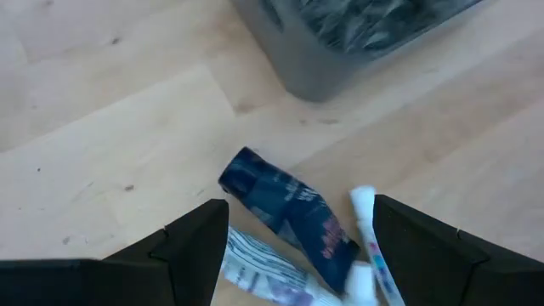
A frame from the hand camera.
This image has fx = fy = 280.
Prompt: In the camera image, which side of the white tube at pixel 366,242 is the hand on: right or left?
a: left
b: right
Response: a

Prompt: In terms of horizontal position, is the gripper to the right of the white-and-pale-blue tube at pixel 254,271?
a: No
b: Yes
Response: b

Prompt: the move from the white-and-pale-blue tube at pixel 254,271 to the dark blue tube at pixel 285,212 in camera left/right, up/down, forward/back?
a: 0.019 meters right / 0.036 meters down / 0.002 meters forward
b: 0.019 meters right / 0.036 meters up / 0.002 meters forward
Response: b

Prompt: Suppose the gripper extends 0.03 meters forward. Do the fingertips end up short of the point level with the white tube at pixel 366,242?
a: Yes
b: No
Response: a

